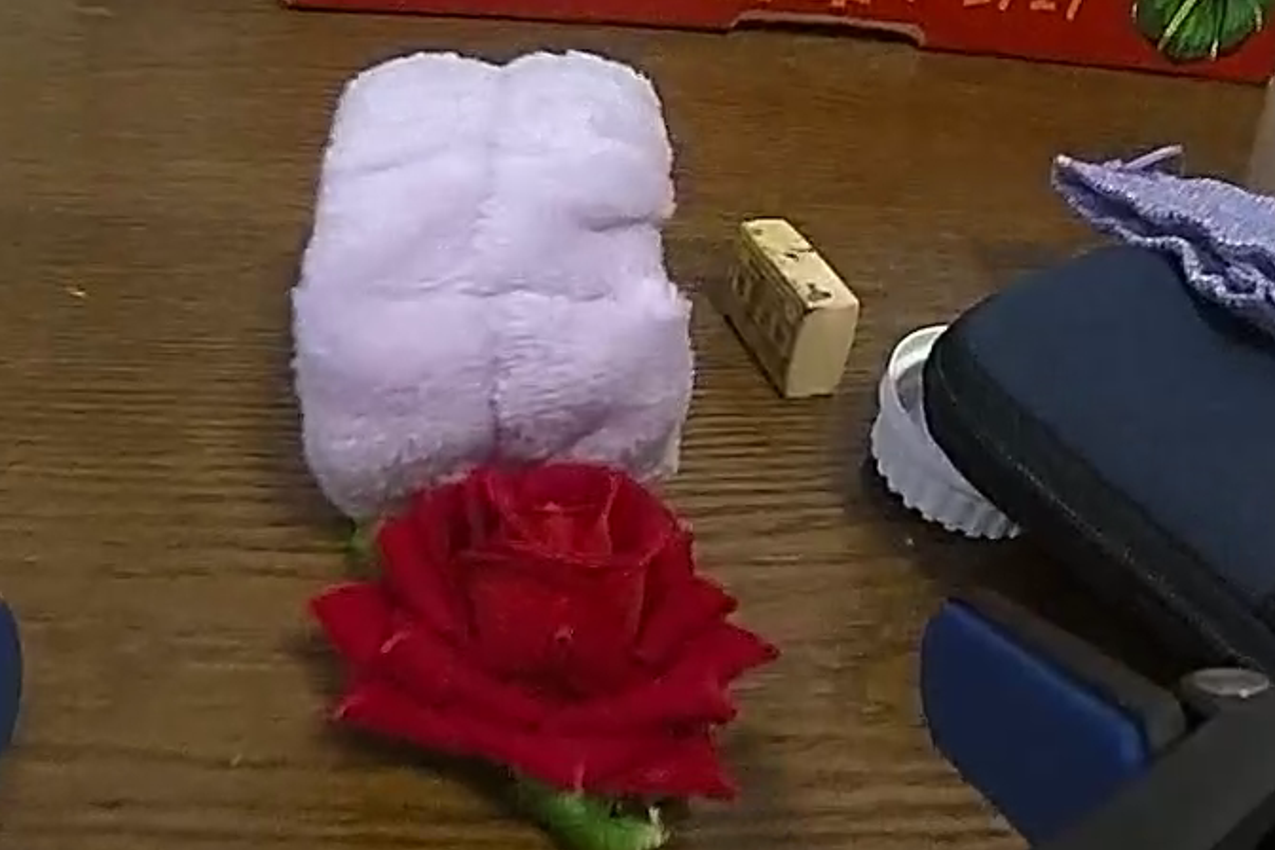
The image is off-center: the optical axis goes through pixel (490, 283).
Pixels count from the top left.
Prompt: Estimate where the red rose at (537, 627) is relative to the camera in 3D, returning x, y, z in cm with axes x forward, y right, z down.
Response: 17.0, 0.8, 4.6

